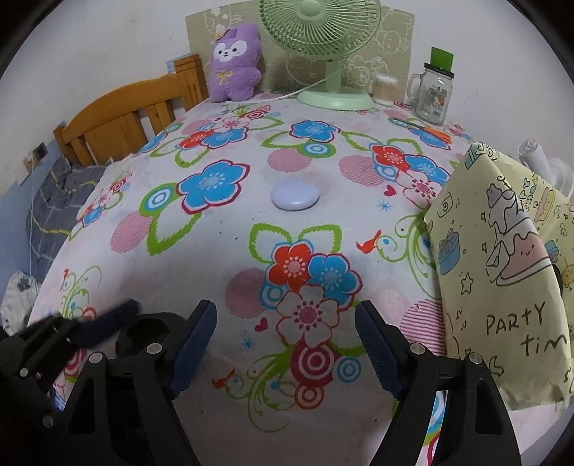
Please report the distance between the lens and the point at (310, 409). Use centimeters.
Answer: Roughly 10.1 centimeters.
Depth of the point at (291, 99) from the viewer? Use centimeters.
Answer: Roughly 41.1 centimeters.
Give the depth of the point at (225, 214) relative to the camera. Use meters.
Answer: Roughly 0.197 meters.
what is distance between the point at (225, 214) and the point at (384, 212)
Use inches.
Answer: Roughly 5.8 inches.
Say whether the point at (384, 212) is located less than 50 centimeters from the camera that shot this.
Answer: Yes.
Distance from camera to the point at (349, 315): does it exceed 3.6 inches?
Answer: Yes.
